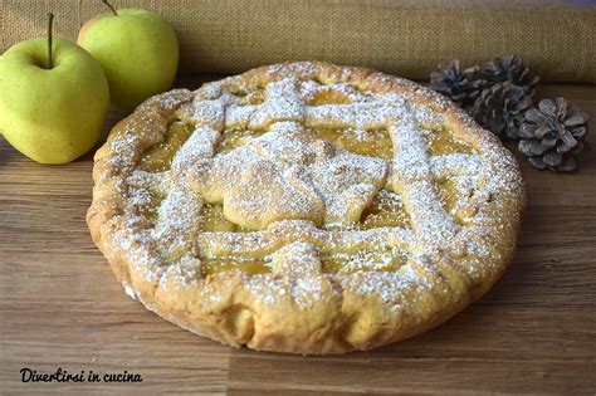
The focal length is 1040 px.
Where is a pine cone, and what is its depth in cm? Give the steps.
Location: (553, 135)
Edge pixels: (541, 169), (565, 101)
Size in pixels = √((565 - 541)² + (169 - 101)²) = 72 px
Real size ≈ 4.9 cm
Depth = focal length · real size / size in pixels = 1040 · 4.9 / 72 = 70.8 cm
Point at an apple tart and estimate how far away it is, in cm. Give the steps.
Location: (306, 209)
Edge pixels: (94, 205), (521, 209)
Size in pixels = √((521 - 94)² + (209 - 205)²) = 427 px
Real size ≈ 25.2 cm
Depth = focal length · real size / size in pixels = 1040 · 25.2 / 427 = 61.4 cm
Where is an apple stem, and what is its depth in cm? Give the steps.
Location: (49, 39)
Edge pixels: (49, 68), (50, 13)
Size in pixels = √((50 - 49)² + (68 - 13)²) = 55 px
Real size ≈ 3.5 cm
Depth = focal length · real size / size in pixels = 1040 · 3.5 / 55 = 66.2 cm
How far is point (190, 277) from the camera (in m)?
0.57
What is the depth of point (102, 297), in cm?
60.6
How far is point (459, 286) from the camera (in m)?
0.57
